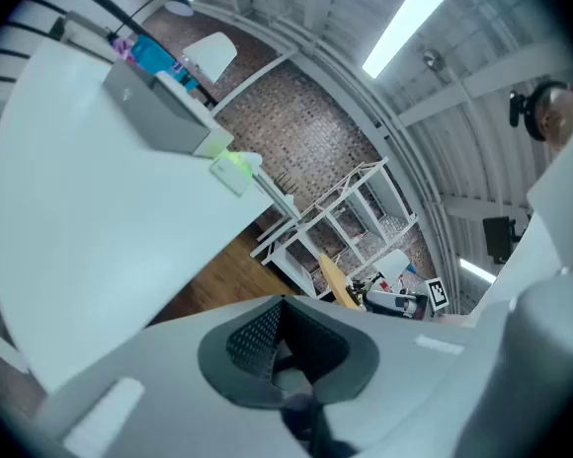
1. The surface at (271, 166) is how far from the camera?
226 centimetres
2. What distance is the surface at (231, 149) from the camera at?
217 centimetres
3. How far away from the viewer does the surface at (250, 296) sit?
134 centimetres
